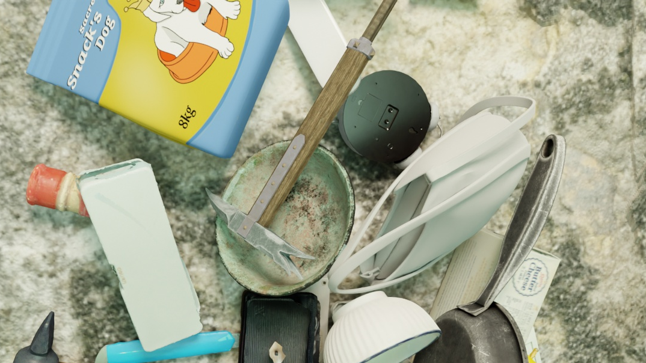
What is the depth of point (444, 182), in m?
0.469
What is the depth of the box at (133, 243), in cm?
53.9
